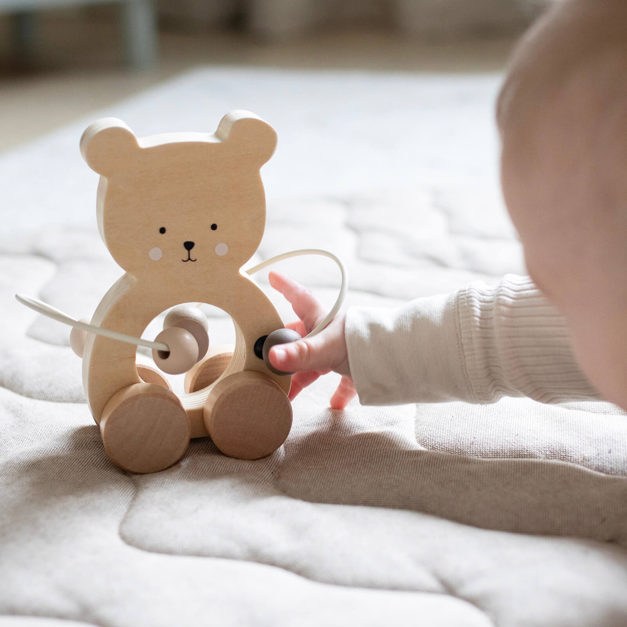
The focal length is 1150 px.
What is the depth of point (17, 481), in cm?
48.9
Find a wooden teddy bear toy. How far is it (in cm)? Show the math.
Pixel: (171, 266)
Endpoints: (178, 133), (180, 457)
Span in the image = sqrt((180 - 178)^2 + (457 - 133)^2) = 324 px
True span ≈ 13.8 cm
Distance = focal length * true span / span in the image = 1150 * 13.8 / 324 = 49.0 cm
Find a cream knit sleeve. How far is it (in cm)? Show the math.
Pixel: (466, 348)
Endpoints: (349, 350), (569, 346)
Span in the image = sqrt((569 - 349)^2 + (350 - 346)^2) = 220 px
True span ≈ 10.2 cm
Distance = focal length * true span / span in the image = 1150 * 10.2 / 220 = 53.3 cm
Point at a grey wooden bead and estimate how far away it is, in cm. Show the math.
Pixel: (275, 340)
Endpoints: (268, 368), (286, 328)
Span in the image = sqrt((286 - 268)^2 + (368 - 328)^2) = 44 px
True span ≈ 1.9 cm
Distance = focal length * true span / span in the image = 1150 * 1.9 / 44 = 49.7 cm
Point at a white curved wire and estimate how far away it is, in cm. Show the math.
Pixel: (163, 346)
Endpoints: (22, 303), (346, 278)
Span in the image = sqrt((346 - 22)^2 + (303 - 278)^2) = 325 px
True span ≈ 14.0 cm
Distance = focal length * true span / span in the image = 1150 * 14.0 / 325 = 49.5 cm
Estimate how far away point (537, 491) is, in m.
0.487
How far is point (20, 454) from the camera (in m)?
0.509
